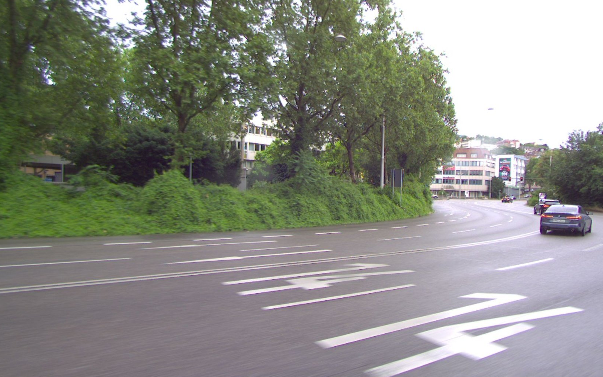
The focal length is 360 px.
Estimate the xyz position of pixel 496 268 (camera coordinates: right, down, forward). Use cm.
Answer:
(441, 174, 805)

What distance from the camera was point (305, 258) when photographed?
9015 mm

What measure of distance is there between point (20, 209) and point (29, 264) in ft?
32.3

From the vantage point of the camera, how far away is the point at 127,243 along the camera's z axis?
39.3 feet

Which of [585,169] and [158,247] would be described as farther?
[585,169]

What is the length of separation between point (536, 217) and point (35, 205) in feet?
74.6

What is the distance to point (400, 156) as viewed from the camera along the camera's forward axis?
47.9 m

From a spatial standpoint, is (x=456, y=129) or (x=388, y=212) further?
(x=456, y=129)

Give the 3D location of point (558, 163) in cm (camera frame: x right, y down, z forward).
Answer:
(4104, -376, 5680)

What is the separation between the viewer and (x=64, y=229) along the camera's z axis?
1550 centimetres

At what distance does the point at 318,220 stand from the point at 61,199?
13.6 meters

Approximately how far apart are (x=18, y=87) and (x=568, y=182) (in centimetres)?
6436

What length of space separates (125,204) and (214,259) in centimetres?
1145

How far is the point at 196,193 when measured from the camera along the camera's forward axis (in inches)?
812

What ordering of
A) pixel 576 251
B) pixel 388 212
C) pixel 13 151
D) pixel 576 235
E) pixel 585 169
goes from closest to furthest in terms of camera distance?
pixel 576 251 < pixel 576 235 < pixel 13 151 < pixel 388 212 < pixel 585 169

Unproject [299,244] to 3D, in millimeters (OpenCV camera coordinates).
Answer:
(-51, 1772, 12009)

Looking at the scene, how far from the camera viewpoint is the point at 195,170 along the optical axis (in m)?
34.4

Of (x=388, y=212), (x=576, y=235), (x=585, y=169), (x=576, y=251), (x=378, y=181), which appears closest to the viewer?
(x=576, y=251)

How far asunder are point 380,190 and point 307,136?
1142cm

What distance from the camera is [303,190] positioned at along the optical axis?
2378 centimetres

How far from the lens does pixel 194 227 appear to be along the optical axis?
1812 centimetres

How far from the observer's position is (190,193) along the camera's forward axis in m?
18.7

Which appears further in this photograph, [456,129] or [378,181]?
[456,129]
